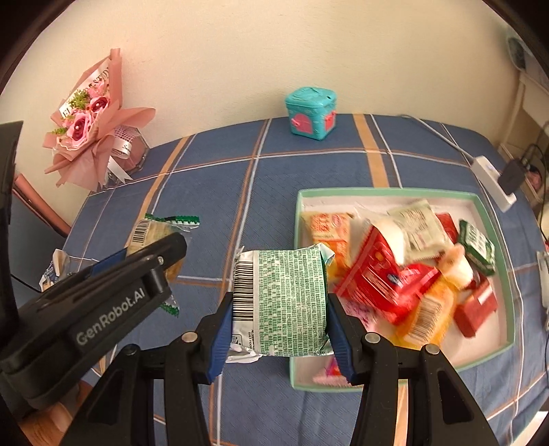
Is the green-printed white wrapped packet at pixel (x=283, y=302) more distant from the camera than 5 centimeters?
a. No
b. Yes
b.
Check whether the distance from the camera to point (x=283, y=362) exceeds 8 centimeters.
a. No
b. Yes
b.
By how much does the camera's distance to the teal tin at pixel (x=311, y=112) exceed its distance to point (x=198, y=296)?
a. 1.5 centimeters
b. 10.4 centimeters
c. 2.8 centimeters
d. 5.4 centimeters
d.
